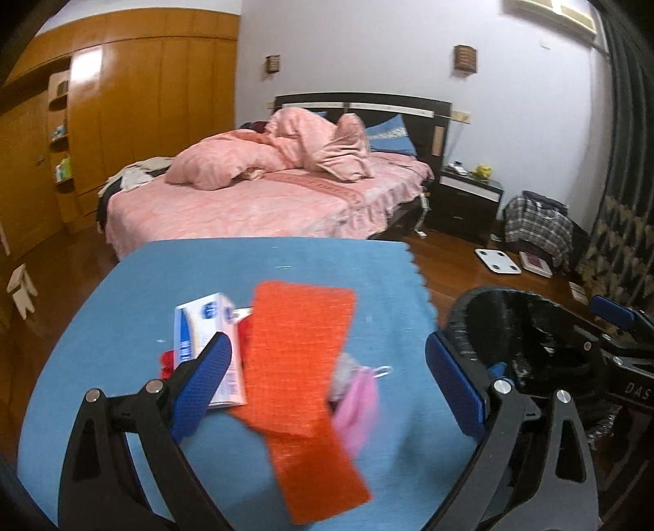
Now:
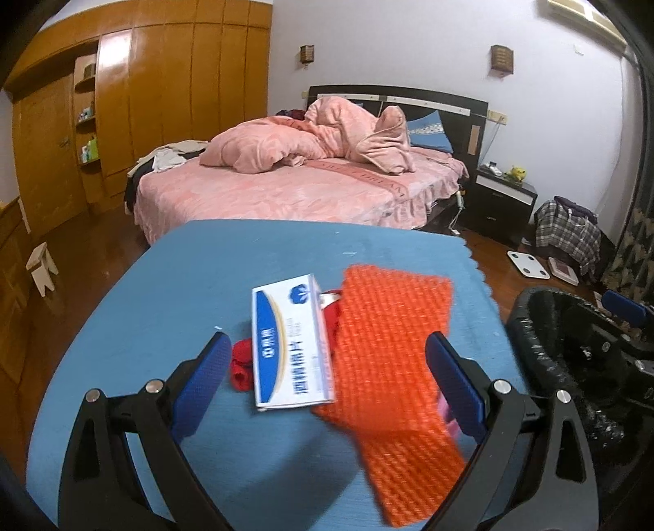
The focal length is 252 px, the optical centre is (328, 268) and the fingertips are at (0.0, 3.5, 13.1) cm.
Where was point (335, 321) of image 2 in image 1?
[246, 333]
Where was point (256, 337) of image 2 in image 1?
[177, 348]
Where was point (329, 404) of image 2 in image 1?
[237, 406]
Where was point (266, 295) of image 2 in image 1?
[185, 312]
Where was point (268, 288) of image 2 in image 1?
[187, 306]
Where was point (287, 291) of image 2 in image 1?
[200, 308]
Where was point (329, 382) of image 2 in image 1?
[233, 387]
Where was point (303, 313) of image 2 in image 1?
[211, 326]
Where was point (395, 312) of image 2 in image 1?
[297, 324]
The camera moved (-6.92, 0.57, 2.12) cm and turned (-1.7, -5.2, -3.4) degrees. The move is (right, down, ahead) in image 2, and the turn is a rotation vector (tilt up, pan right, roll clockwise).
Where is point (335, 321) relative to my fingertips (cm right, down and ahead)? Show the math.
Match in image 1: (246, 333)
Lens distortion: too large to triangulate
Depth by eye ≈ 22.5 cm
Right of the camera = (x − centre x) × depth / focal length = (335 − 328) × 22.5 / 252 = 0.6 cm
Down from the camera = (y − centre y) × depth / focal length = (321 − 268) × 22.5 / 252 = 4.7 cm
From the fingertips = (right, down, depth) − fingertips = (0.6, 4.7, 22.5) − (0.0, 3.5, 13.1) = (0.6, 1.2, 9.4) cm
Between the fingers? no
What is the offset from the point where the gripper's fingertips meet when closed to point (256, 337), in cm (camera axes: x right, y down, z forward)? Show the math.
Match in image 1: (177, 348)
Lens distortion: too large to triangulate
Depth by eye ≈ 19.2 cm
Right of the camera ≈ -5.8 cm
Down from the camera ≈ 5.5 cm
From the fingertips = (right, down, depth) − fingertips = (-5.8, 5.5, 19.2) − (0.0, 3.5, 13.1) = (-5.8, 2.0, 6.1) cm
Between the fingers? no
